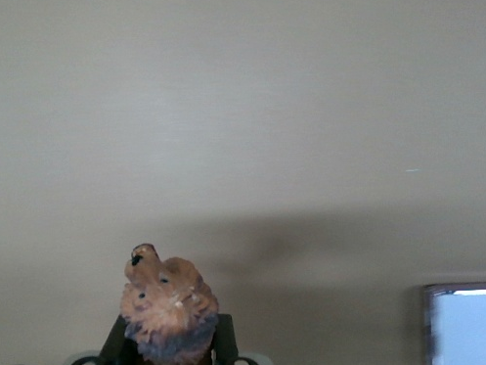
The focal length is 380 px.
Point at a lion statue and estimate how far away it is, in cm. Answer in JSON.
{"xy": [167, 304], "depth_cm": 13.3}
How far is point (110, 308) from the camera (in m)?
0.283
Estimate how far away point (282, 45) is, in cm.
25.8
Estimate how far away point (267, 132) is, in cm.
26.3
